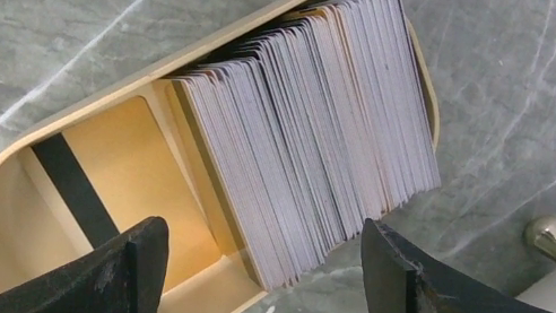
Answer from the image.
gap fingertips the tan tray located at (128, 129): 9.0 centimetres.
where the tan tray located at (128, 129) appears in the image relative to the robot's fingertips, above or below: Above.
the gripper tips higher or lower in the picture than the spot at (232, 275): Higher.
